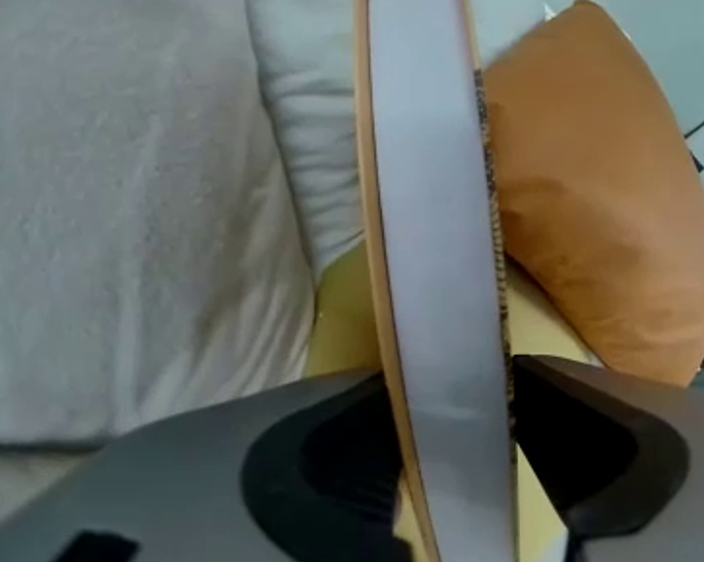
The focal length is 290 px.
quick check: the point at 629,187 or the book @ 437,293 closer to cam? book @ 437,293
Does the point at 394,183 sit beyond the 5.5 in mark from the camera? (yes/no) No
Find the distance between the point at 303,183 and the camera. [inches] 7.7
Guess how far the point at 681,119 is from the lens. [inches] 24.6
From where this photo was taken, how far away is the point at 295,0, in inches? 4.3
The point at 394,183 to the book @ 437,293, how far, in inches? 1.3
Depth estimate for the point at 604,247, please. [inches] 7.5
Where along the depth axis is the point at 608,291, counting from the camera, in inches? 8.3
